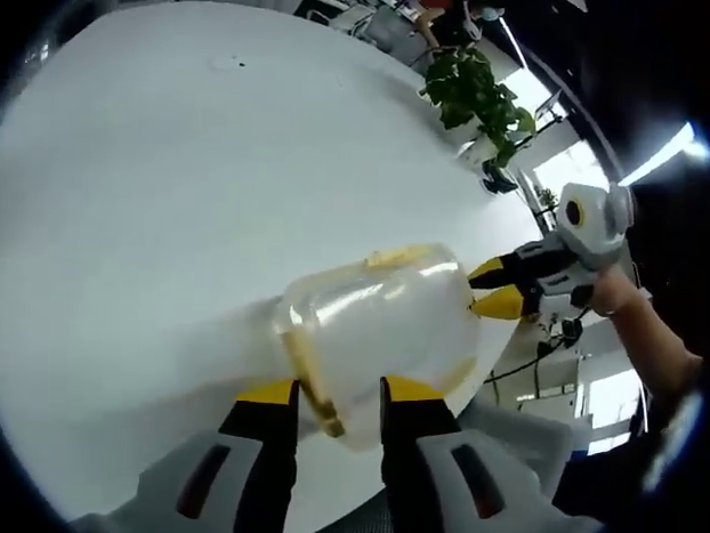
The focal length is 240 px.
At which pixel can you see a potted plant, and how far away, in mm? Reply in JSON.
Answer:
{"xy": [478, 98], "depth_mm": 447}

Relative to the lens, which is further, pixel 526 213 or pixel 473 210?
pixel 526 213

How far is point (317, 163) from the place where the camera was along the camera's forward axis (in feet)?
0.885

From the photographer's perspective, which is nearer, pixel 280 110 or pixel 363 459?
pixel 363 459

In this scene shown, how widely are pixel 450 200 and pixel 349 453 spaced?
44.7 centimetres

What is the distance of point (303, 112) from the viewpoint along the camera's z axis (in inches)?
11.45

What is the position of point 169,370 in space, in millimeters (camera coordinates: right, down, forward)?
(-131, 74, 122)

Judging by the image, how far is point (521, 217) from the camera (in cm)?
86.4

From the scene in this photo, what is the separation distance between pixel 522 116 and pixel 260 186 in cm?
73.5

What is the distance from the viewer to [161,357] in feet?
0.399

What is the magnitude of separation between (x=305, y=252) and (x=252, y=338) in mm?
92

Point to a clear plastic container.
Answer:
(387,321)

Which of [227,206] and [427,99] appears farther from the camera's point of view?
[427,99]

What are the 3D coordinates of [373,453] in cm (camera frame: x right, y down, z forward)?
(1.9, 18.1, 18.3)

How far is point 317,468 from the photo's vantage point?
0.497 feet

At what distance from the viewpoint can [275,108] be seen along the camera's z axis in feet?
0.868

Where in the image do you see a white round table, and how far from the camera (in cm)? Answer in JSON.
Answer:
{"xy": [164, 195], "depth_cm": 15.6}

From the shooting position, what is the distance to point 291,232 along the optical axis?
22.0 cm

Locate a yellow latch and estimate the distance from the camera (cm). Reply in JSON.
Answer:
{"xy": [311, 384], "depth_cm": 10.9}

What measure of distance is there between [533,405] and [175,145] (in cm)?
343.8

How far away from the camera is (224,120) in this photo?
21.4cm
